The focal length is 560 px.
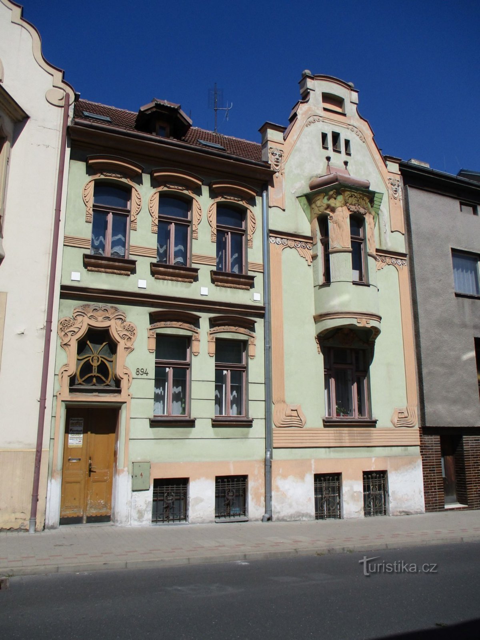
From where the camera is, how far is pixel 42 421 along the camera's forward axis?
11914 millimetres

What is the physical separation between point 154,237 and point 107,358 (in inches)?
127

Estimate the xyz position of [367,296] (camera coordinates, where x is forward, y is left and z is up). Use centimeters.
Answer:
(1561, -352, 65)

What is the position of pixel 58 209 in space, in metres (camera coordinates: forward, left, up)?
(12.95, 4.17, 2.54)

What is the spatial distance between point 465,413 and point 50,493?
12.2 m

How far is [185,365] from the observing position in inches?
549

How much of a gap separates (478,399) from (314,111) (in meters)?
10.2

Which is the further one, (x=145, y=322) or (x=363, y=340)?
(x=363, y=340)

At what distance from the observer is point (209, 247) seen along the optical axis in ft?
48.3

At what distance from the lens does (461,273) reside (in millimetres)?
18750

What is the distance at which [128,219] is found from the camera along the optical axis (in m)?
14.0

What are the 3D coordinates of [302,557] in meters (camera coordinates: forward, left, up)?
(10.08, -1.12, -4.24)

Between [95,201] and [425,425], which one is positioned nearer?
[95,201]

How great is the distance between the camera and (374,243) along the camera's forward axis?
16578mm

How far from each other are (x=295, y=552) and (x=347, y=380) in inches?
262

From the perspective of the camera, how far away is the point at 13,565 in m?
8.27

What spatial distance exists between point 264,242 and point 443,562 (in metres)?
9.03

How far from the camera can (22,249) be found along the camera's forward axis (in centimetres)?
1250

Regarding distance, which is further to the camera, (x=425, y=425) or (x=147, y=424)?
(x=425, y=425)

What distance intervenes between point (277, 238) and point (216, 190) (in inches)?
84.3

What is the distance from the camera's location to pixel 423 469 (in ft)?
53.4
